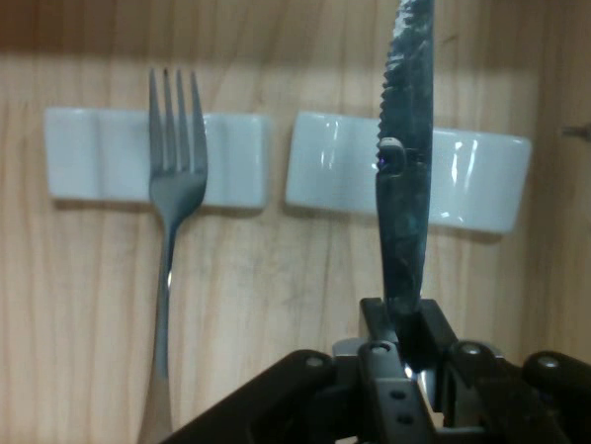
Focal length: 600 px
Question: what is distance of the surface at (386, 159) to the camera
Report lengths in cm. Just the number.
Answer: 16.3

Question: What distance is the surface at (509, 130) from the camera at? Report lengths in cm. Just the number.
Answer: 28.5

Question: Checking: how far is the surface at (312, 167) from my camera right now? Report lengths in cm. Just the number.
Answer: 29.0

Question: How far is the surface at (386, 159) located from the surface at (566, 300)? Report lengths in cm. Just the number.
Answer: 15.8

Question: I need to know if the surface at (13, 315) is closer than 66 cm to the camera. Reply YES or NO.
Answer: YES.

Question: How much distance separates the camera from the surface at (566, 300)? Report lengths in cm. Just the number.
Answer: 27.5

